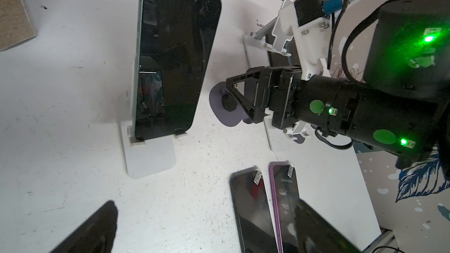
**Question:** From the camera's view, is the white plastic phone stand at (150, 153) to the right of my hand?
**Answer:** No

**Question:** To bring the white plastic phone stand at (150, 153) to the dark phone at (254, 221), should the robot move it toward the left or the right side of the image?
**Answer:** Right

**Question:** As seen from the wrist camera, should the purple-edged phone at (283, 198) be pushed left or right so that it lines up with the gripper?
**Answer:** Left

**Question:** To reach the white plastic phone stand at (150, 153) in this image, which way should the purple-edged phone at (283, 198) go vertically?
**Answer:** Up

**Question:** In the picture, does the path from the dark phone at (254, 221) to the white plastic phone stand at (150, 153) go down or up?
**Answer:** Up

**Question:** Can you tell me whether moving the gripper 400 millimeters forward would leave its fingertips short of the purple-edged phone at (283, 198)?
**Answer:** No

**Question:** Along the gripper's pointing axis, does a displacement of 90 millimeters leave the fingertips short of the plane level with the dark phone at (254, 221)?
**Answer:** Yes

